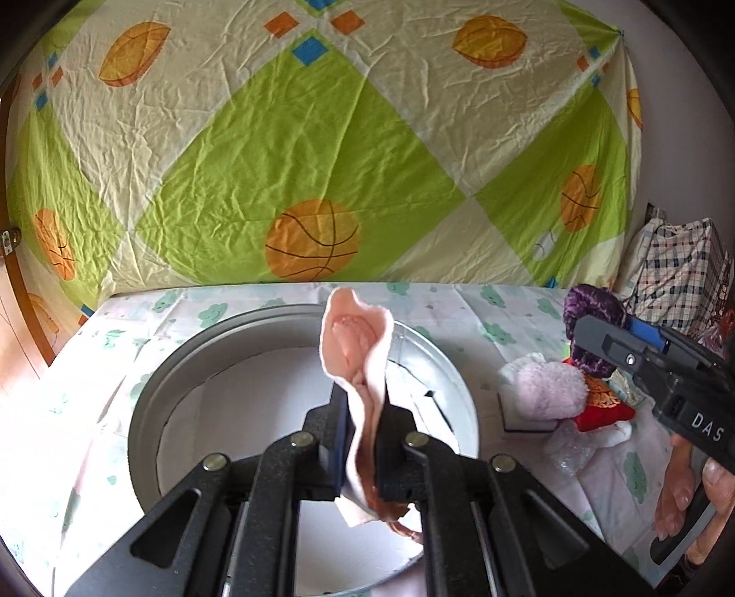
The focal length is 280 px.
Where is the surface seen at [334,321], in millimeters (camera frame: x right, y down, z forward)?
(-10, 3, 109)

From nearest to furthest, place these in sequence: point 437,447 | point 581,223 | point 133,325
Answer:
point 437,447, point 133,325, point 581,223

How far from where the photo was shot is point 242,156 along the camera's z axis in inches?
12.50

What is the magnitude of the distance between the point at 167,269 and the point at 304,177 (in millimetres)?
283

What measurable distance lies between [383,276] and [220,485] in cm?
45.6

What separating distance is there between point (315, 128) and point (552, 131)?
0.416 metres

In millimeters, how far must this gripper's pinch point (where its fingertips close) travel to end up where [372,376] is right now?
33

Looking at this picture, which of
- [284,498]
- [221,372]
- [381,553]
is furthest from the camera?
[221,372]

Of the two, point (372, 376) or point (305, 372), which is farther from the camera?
point (305, 372)

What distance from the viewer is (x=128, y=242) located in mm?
346

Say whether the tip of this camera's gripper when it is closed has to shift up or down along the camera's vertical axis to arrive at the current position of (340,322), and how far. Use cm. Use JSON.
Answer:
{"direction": "up", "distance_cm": 3.1}

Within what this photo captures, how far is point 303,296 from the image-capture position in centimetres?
44.2

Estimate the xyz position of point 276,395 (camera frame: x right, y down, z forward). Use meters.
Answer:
(-0.083, 0.081, 0.264)

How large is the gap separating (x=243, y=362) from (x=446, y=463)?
0.913 ft

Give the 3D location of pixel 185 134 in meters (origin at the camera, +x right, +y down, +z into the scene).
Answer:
(-0.246, -0.253, 0.278)

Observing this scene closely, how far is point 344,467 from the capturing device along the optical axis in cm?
7.4

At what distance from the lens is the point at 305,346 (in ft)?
1.069

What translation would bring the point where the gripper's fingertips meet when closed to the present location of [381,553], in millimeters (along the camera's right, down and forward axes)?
(16, 130, 10)

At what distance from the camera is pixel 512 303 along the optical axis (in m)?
0.463

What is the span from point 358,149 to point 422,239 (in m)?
0.188

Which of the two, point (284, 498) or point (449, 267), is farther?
point (449, 267)

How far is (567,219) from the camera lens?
44.6 centimetres

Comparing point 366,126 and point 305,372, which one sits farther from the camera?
point 366,126

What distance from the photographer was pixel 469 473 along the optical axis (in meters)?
0.068

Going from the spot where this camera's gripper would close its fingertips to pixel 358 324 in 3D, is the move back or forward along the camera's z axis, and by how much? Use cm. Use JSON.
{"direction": "back", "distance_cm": 1.8}

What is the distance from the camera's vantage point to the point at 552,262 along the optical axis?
50.4 cm

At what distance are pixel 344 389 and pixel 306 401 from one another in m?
0.180
